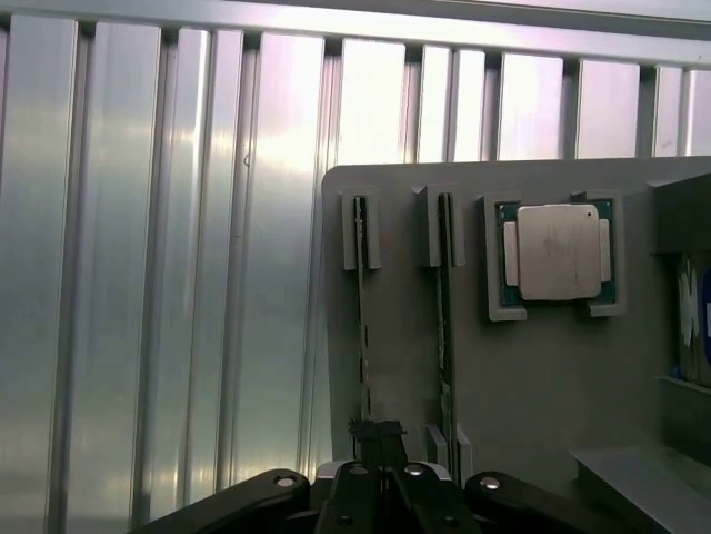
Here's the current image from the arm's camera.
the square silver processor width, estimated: 38 mm
